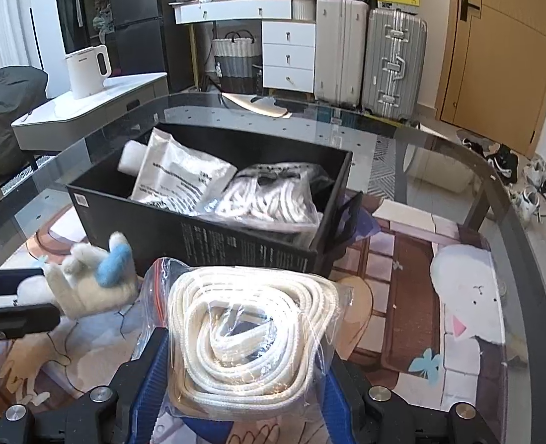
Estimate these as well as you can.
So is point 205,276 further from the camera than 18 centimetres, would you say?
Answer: no
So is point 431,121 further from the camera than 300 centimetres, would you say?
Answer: no
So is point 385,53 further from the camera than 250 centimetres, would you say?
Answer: no
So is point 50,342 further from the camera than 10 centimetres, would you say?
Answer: yes
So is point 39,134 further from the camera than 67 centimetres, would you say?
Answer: yes
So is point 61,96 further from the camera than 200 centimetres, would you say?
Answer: no
